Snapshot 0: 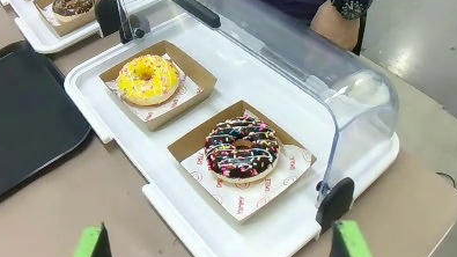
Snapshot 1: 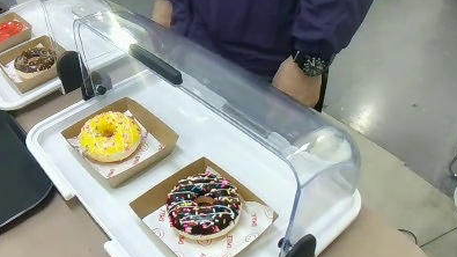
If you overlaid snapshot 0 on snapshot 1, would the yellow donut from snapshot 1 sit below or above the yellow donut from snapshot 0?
below
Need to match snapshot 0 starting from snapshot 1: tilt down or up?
down
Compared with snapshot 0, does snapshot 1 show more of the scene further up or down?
up
